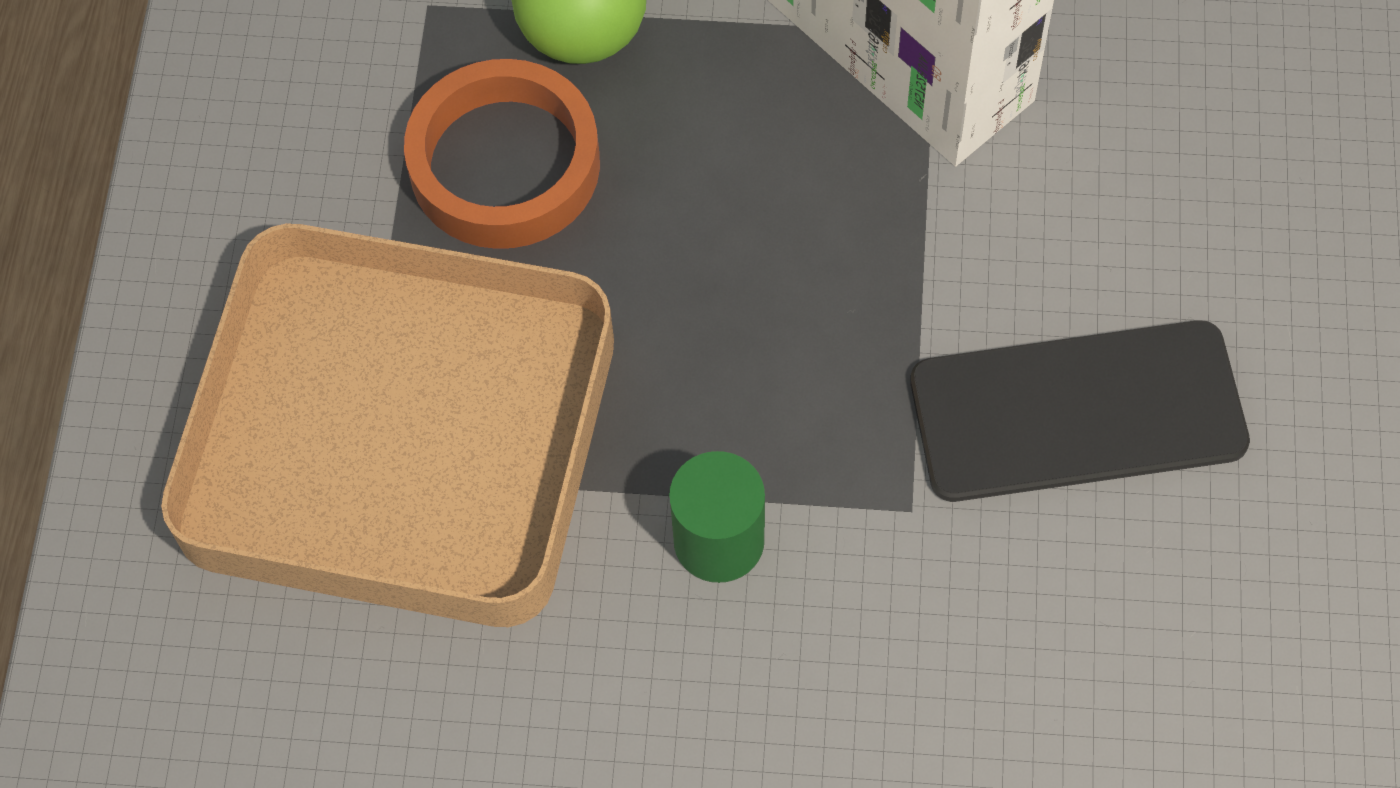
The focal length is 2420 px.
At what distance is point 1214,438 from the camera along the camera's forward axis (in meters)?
1.148

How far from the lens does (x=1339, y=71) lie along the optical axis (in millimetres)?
1243

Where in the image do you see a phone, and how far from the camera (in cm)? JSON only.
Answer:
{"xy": [1078, 410], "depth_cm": 115.5}

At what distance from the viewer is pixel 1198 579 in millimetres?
1127

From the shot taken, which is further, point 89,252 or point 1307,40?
point 89,252

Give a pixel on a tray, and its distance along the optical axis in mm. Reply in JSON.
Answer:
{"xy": [392, 424], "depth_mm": 1166}

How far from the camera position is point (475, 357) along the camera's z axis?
1.181m

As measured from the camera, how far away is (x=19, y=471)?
212.2 cm

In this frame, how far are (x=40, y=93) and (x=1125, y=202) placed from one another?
1377mm

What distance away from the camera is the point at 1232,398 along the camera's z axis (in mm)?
1156

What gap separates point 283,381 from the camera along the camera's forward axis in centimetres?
117.7

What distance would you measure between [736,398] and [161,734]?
313 mm

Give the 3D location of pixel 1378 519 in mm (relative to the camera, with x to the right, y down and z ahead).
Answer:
(319, 59, 1137)

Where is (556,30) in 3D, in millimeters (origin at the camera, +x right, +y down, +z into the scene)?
(-72, -182, 1210)

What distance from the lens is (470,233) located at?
47.26 inches

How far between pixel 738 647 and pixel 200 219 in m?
0.355

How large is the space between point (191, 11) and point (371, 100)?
114mm

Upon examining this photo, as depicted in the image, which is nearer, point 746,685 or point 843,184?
point 746,685

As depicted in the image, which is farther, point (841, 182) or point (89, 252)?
point (89, 252)
